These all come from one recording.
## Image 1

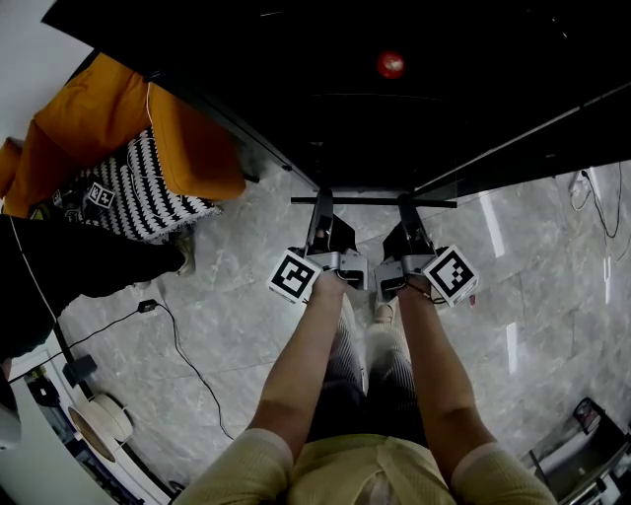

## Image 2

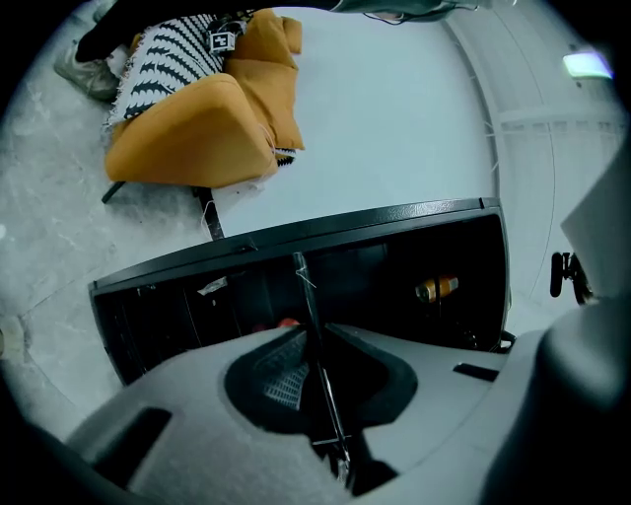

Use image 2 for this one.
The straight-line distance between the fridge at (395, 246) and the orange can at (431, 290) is 18.2cm.
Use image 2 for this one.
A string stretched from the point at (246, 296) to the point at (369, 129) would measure 107.4cm.
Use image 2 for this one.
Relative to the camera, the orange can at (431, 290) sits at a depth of 29.5cm.
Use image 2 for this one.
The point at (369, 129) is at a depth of 73.1cm.
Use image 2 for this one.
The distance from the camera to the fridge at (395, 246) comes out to 44.1cm.
